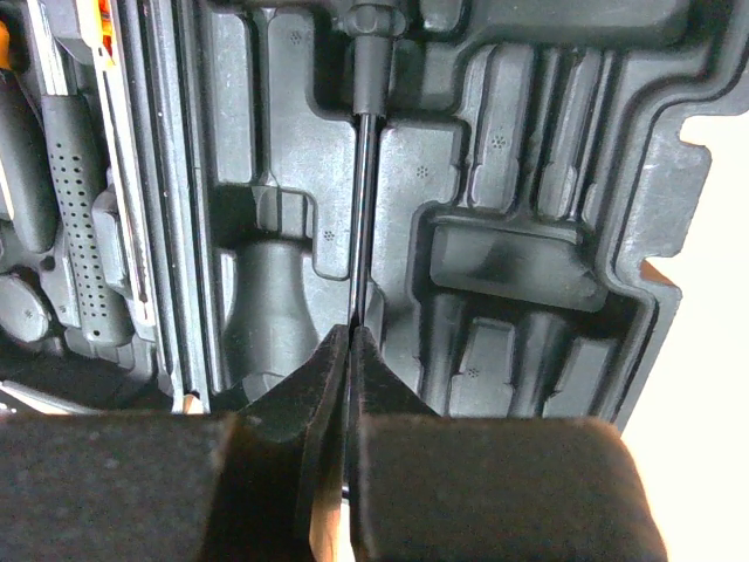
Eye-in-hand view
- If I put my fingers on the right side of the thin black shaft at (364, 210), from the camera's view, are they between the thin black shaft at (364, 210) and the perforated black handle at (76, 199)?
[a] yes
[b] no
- [b]
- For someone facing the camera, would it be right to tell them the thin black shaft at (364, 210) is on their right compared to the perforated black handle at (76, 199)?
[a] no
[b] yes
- [a]
